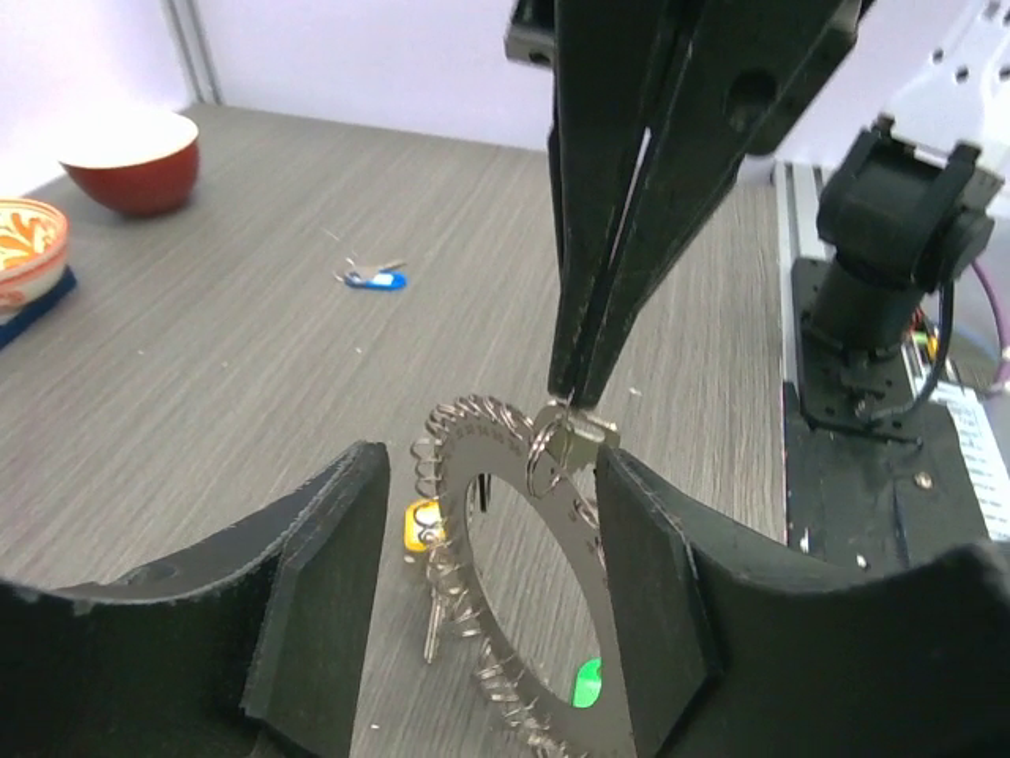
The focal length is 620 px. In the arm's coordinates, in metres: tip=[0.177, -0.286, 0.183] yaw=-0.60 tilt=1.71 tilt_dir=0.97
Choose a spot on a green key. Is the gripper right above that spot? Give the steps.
Green key: at (587, 679)
Going straight down, the gripper lands at: (501, 711)
Gap right in the picture ≈ 0.038 m
Gap up in the picture ≈ 0.015 m
Picture right, in the arm's axes = (cos(yaw), sin(yaw)) = (cos(-0.60), sin(-0.60)) = (0.825, -0.565)
Picture up, in the arm's axes = (-sin(yaw), cos(yaw)) = (0.565, 0.825)
Move = gap right · picture right + gap up · picture up = 0.038 · (0.825, -0.565) + 0.015 · (0.565, 0.825) = (0.040, -0.009) m
New position = tip + move = (0.177, -0.286) + (0.040, -0.009) = (0.217, -0.295) m
Length of the move = √(0.040² + (-0.009)²) = 0.041 m
Lined up (within 0.02 m)? 0.041 ≥ 0.02, so no
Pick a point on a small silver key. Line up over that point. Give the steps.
Small silver key: at (436, 616)
Going straight down, the gripper lands at: (501, 711)
Gap right in the picture ≈ -0.032 m
Gap up in the picture ≈ 0.046 m
Picture right, in the arm's axes = (cos(yaw), sin(yaw)) = (cos(-0.60), sin(-0.60)) = (0.825, -0.565)
Picture up, in the arm's axes = (-sin(yaw), cos(yaw)) = (0.565, 0.825)
Move = gap right · picture right + gap up · picture up = -0.032 · (0.825, -0.565) + 0.046 · (0.565, 0.825) = (0.000, 0.056) m
New position = tip + move = (0.177, -0.286) + (0.000, 0.056) = (0.177, -0.230) m
Length of the move = √(0.000² + 0.056²) = 0.056 m
Lined up before the move (within 0.02 m)? 0.056 ≥ 0.02, so no
